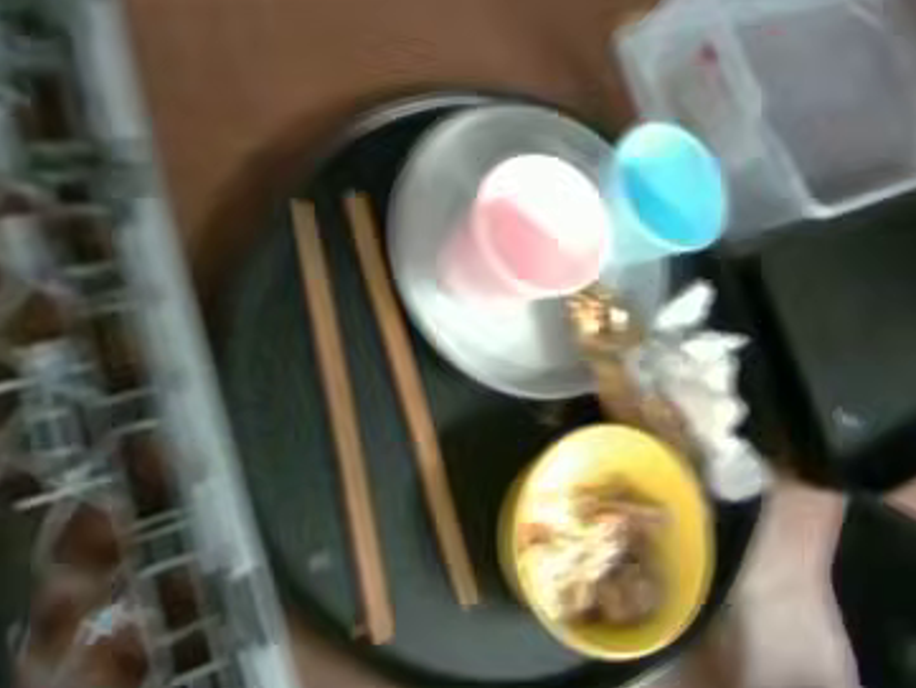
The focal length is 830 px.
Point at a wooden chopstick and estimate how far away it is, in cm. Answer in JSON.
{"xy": [310, 247], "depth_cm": 47.3}
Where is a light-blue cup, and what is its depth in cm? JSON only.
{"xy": [666, 176], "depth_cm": 50.1}
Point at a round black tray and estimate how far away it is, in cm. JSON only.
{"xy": [478, 653], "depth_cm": 44.6}
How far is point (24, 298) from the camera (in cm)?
40.6
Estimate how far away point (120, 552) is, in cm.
38.9
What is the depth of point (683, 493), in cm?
47.0
